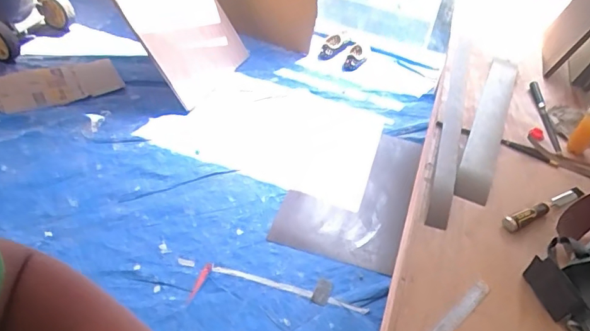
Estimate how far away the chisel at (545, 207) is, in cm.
114.2
